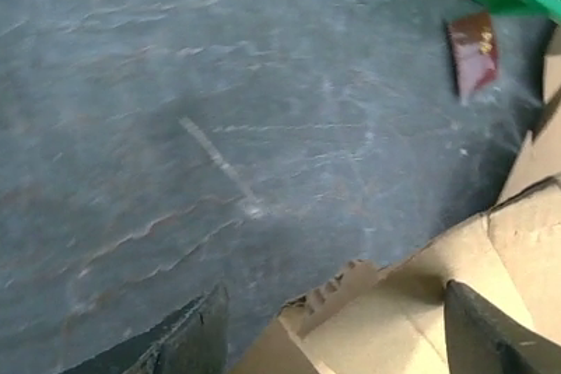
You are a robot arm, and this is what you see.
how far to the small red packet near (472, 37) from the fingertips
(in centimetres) Roughly 35.5 centimetres.
